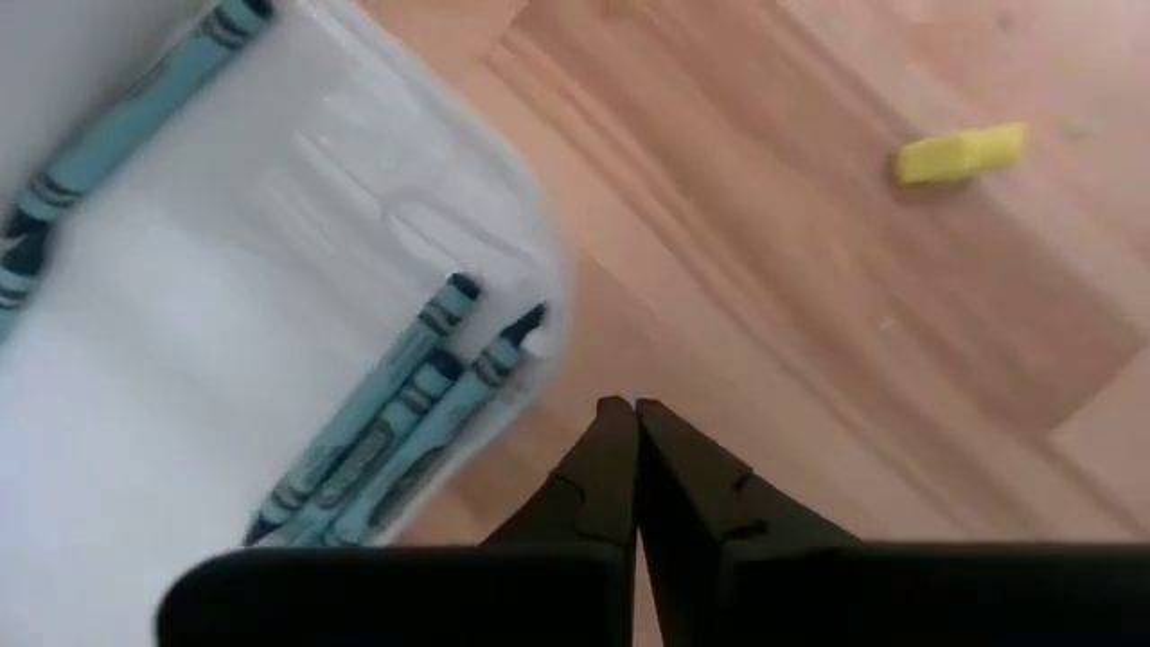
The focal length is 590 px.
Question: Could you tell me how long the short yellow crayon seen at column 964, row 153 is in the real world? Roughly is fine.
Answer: 3 centimeters.

